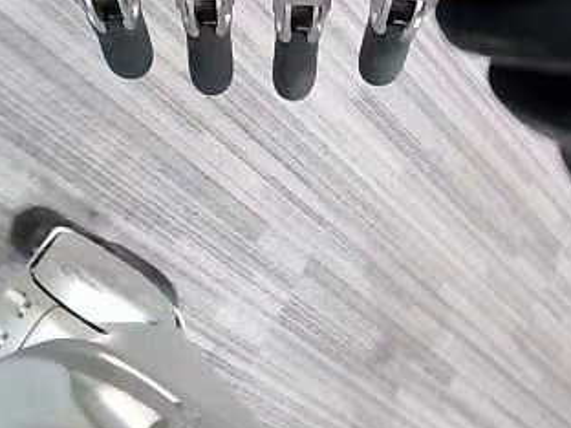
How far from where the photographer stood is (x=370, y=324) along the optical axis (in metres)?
0.793

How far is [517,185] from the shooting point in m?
0.948

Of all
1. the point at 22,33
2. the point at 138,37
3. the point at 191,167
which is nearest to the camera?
the point at 138,37

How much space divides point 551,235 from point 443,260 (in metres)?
0.273

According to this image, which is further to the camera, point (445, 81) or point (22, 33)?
point (445, 81)

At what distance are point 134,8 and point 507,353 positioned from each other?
95.8 cm

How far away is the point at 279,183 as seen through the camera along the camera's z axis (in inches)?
27.73

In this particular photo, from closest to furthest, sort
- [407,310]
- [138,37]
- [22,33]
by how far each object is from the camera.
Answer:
1. [138,37]
2. [22,33]
3. [407,310]

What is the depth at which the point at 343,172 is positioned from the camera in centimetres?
75.6

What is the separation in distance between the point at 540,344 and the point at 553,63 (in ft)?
3.472

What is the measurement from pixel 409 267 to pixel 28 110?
548mm

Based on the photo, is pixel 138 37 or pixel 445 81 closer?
pixel 138 37

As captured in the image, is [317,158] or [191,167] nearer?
[191,167]

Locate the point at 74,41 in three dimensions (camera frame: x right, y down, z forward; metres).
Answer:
(-0.213, -0.175, 0.564)

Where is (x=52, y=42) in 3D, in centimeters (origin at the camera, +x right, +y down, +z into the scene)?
(-23.1, -17.0, 55.3)

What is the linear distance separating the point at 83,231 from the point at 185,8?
467 mm

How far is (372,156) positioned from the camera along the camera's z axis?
0.780 metres

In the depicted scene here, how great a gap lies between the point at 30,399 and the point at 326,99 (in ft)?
2.000

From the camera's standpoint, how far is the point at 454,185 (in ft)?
2.853

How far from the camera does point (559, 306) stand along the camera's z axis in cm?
102.8

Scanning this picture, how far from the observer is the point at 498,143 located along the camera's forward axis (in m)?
0.919

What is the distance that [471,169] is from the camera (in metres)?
0.886

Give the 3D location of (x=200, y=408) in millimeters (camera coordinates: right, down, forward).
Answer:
(-33, 75, 214)
